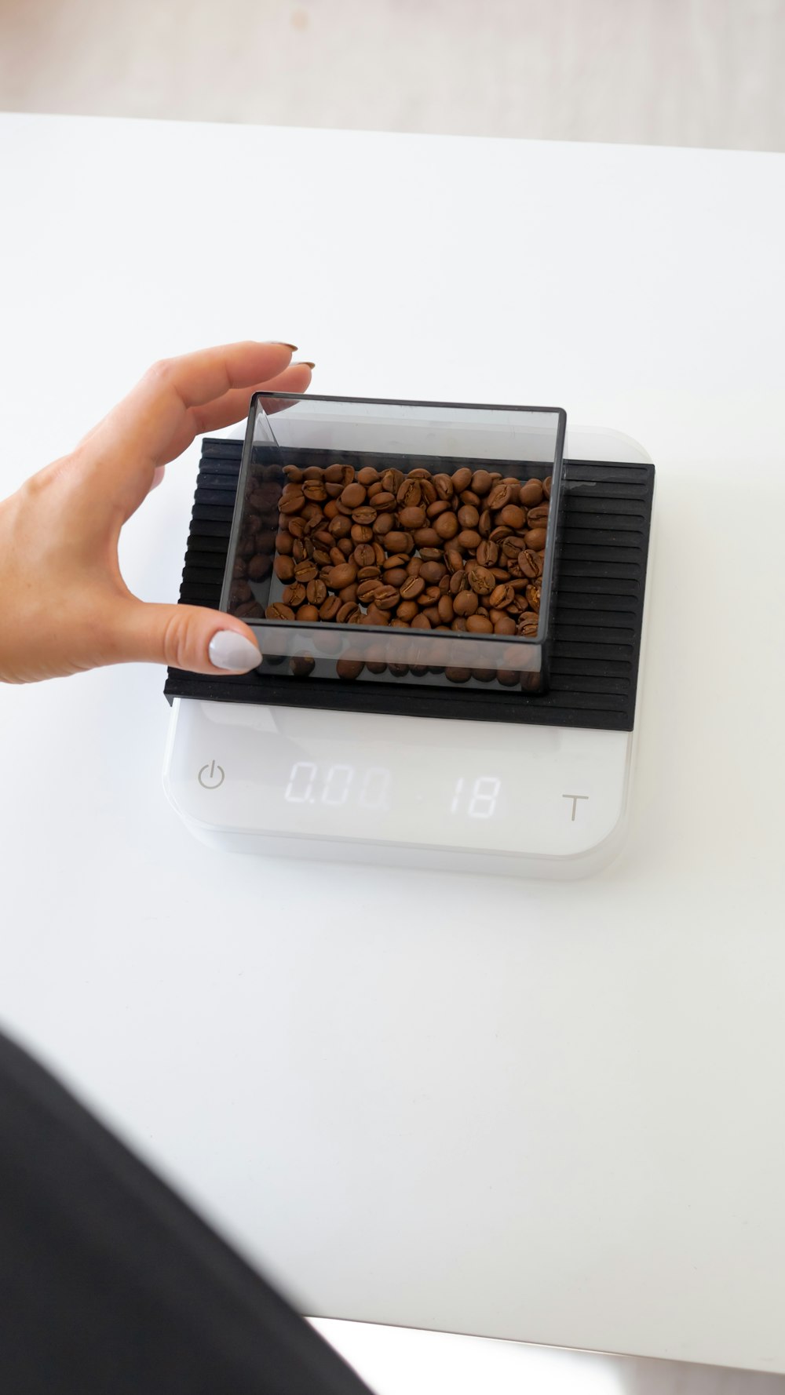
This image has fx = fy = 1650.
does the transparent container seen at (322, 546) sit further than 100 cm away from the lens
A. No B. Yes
A. No

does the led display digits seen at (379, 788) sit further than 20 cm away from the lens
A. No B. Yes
B. Yes

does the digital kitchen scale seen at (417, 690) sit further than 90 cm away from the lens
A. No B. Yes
A. No

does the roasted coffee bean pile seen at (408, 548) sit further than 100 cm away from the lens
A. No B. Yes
A. No

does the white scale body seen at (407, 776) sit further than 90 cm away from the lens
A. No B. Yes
A. No

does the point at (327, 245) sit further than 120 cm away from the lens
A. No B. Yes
A. No

